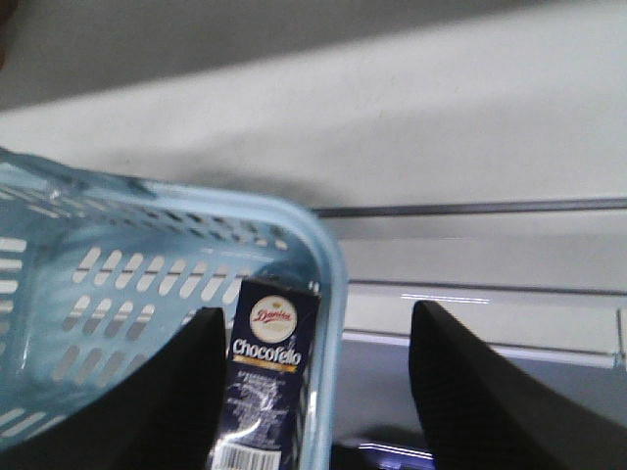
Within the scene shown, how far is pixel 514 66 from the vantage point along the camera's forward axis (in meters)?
0.312

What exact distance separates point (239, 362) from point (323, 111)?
8.01 inches

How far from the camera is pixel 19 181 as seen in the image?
0.306 metres

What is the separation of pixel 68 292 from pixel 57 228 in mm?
52

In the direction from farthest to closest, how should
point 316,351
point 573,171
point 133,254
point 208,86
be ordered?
point 208,86, point 133,254, point 573,171, point 316,351

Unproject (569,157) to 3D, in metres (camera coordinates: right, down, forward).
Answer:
(0.145, -0.035, 0.278)

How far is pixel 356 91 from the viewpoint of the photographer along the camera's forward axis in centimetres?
36.0

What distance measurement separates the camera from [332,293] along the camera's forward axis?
249 mm

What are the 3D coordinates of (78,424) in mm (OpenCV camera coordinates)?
(-33, 29, 69)

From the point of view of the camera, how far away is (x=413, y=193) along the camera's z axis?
1.026 feet

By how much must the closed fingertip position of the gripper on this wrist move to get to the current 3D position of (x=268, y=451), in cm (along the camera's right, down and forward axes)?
(-2.2, 8.2, 11.4)

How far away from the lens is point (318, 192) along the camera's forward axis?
345mm

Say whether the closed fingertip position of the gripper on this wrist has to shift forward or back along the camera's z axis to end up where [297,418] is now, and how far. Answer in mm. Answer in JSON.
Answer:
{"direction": "forward", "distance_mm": 120}

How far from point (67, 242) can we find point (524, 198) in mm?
345

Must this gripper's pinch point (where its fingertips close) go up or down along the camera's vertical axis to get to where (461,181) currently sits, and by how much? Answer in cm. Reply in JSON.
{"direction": "up", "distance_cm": 5.3}

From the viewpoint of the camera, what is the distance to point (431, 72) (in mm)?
337

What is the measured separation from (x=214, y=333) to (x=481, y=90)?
0.885 feet

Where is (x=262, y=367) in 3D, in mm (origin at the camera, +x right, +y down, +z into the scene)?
(-26, 74, 241)

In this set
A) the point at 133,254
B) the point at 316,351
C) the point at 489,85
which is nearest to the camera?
the point at 316,351

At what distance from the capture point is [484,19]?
13.16 inches

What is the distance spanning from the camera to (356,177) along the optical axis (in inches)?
13.20

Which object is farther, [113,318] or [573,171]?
[113,318]

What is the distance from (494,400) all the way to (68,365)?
1.268 feet

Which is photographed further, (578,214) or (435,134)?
(435,134)

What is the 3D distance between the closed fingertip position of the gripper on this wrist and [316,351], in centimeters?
13.1

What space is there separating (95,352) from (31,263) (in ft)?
0.290

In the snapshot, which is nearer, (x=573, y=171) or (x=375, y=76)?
(x=573, y=171)
